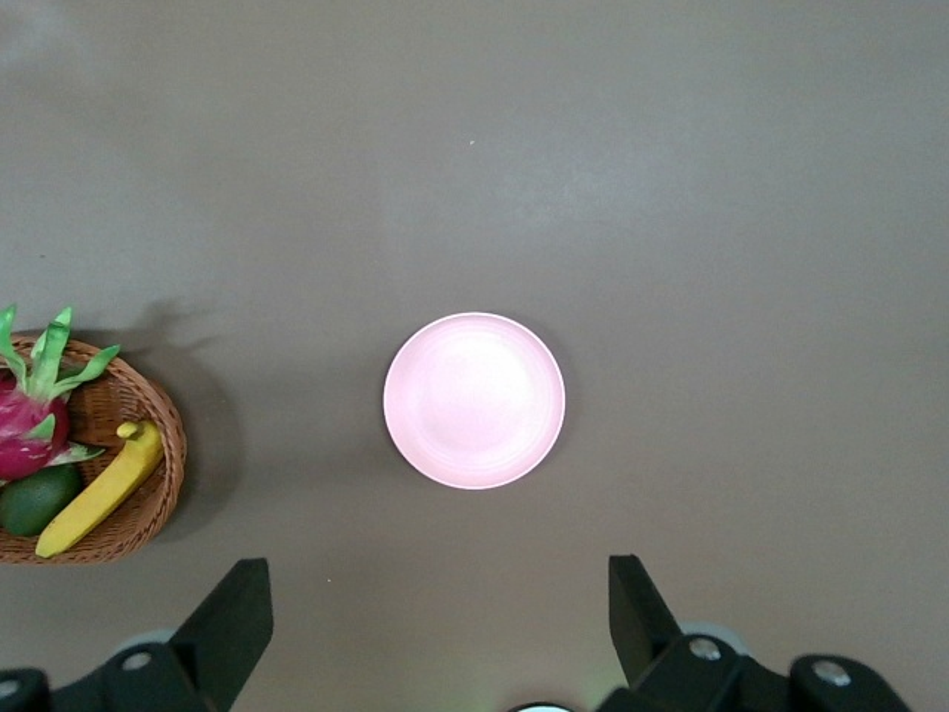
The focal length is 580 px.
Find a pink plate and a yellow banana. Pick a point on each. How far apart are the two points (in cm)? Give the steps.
Pink plate: at (475, 401), depth ≈ 63.9 cm
Yellow banana: at (103, 491), depth ≈ 60.1 cm
Gap in the image plane ≈ 40.5 cm
Depth gap = 63.9 − 60.1 = 3.8 cm
Straight-line distance = √(gap in the image plane² + depth gap²) = √(40.5² + 3.8²) = 40.7 cm
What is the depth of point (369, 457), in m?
0.659
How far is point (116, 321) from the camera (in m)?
0.634
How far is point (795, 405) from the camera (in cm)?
64.7
